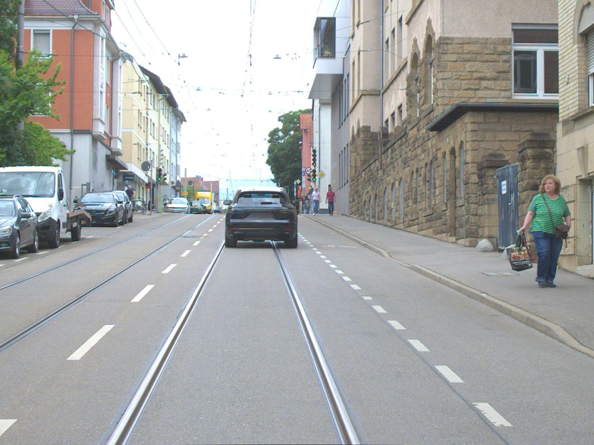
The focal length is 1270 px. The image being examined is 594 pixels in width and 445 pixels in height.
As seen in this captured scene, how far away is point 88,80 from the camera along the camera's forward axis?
239 ft

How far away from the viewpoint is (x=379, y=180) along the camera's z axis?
201ft

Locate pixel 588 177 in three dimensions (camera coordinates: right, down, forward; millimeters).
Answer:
(5055, -780, 22124)

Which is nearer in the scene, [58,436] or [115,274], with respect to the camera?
[58,436]

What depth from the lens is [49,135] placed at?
5843 centimetres

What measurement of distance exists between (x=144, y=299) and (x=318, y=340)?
5.04m

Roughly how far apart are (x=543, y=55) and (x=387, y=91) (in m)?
21.0

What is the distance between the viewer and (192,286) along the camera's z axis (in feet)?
66.9

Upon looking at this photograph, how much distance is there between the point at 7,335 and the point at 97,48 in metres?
61.2

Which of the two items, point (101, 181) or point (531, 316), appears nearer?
point (531, 316)

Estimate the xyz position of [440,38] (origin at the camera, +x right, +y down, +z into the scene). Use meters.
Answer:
(4.62, -5.90, 41.09)

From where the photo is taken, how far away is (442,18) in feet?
132

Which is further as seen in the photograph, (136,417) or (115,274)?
(115,274)

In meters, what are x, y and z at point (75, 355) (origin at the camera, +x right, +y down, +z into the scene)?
(-2.08, 1.25, 11.96)

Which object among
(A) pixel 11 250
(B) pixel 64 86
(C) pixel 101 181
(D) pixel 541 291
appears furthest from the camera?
(C) pixel 101 181

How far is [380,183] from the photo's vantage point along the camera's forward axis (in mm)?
60418

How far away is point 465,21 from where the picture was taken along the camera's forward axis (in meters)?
38.4

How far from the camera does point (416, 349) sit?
1272 centimetres

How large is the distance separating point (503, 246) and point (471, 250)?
1069 mm

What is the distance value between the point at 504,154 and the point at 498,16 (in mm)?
9128

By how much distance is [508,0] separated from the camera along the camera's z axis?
1513 inches

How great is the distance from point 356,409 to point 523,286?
436 inches

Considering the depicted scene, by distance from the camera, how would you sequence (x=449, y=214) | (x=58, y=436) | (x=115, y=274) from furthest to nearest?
(x=449, y=214)
(x=115, y=274)
(x=58, y=436)
